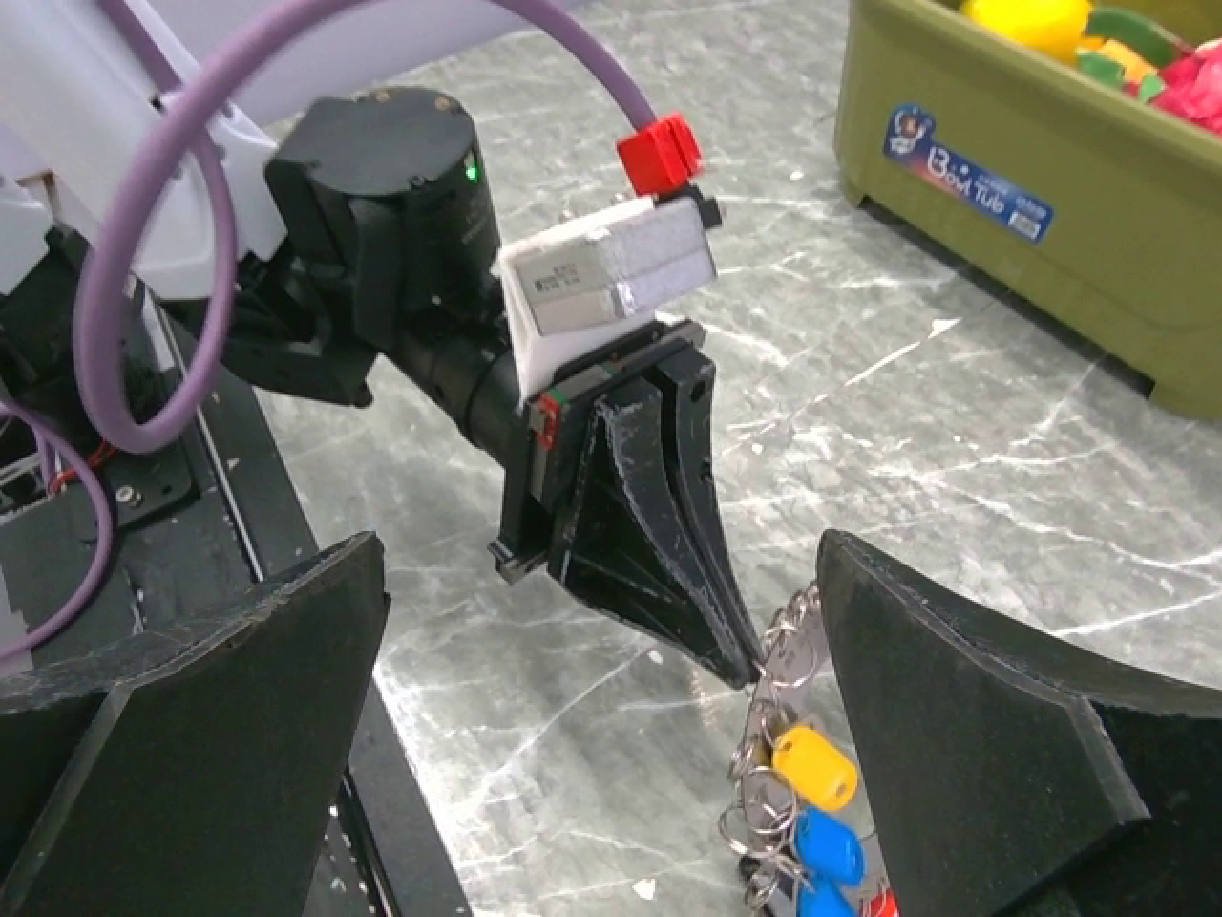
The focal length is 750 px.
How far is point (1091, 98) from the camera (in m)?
0.363
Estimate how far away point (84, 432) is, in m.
0.462
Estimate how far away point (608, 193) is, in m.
0.591
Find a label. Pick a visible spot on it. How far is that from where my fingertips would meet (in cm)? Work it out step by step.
Where the fingertips would meet: pixel (598, 548), depth ~ 14.9 cm
Label: pixel (909, 144), depth ~ 47.6 cm
Forward = object depth - fingertip depth = 47.6 - 14.9 = 32.7 cm
Right of the fingertips ~ 18.7 cm
Down from the fingertips ~ -21.7 cm
Distance = sqrt(forward**2 + right**2 + down**2) = sqrt(32.7**2 + 18.7**2 + (-21.7)**2) = 43.5 cm
